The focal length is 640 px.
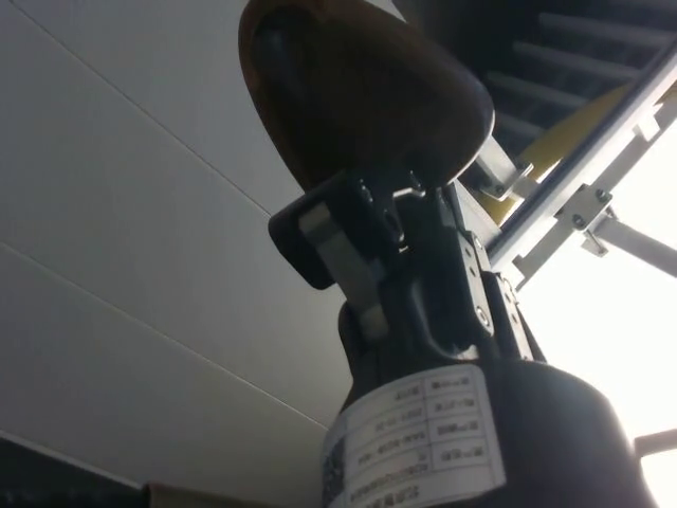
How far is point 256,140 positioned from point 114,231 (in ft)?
1.205

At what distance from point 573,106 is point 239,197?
66.43 inches

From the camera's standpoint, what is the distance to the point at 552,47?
283.7cm

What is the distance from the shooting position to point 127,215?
1.395 m

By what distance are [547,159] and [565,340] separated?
0.706 metres

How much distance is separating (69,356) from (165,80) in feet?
2.156

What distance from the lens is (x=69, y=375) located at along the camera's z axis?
1493 mm

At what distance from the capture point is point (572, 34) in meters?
2.698

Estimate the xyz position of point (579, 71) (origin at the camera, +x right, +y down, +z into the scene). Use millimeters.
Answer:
(972, -790, 2646)

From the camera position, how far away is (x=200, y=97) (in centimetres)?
135.6

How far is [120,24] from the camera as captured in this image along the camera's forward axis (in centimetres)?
123.8

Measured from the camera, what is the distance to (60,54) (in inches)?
47.93

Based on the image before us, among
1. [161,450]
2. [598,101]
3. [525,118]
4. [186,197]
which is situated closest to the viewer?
[186,197]

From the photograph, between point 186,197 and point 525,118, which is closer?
point 186,197

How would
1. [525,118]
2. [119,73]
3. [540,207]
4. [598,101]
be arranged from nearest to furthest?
[119,73] < [540,207] < [598,101] < [525,118]

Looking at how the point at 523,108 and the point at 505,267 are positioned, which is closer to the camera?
the point at 505,267

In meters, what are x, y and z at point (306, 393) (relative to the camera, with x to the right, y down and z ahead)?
(-0.097, 0.359, 1.807)

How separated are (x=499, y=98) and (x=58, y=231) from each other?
7.157ft

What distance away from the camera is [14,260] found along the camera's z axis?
4.407 ft

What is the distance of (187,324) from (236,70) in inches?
23.92

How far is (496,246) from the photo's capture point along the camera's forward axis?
1978 millimetres

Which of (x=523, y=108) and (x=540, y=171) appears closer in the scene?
(x=540, y=171)

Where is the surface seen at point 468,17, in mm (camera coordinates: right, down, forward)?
(552, -1074, 2810)
